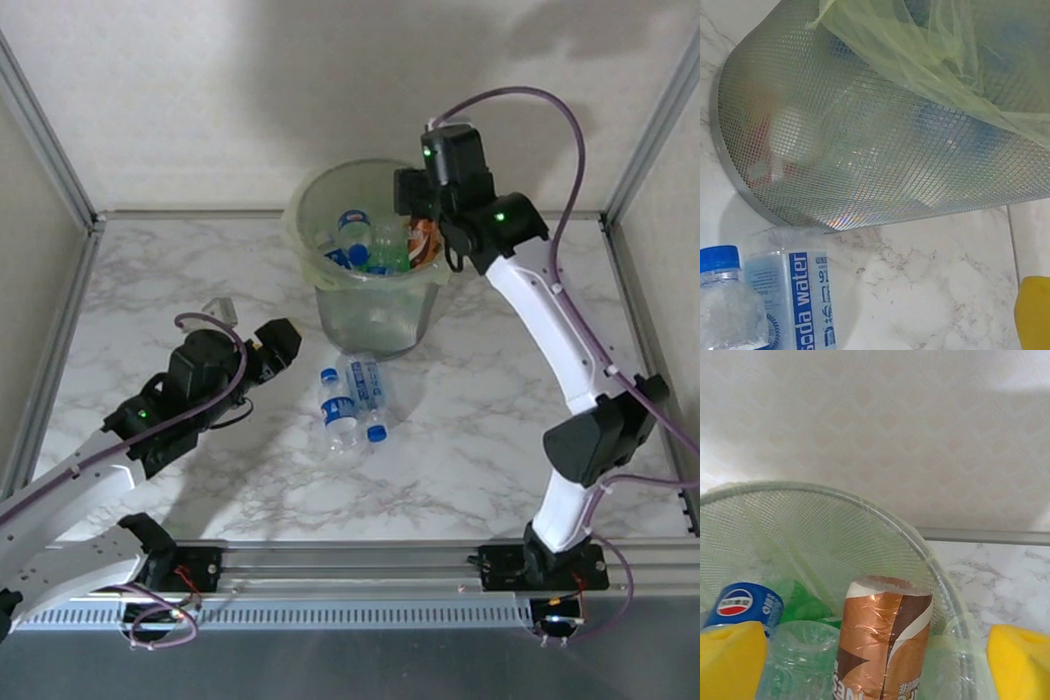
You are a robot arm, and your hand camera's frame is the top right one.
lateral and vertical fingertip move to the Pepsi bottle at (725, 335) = Left: 83 mm; down: 145 mm.
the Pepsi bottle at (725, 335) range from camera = 255 mm.
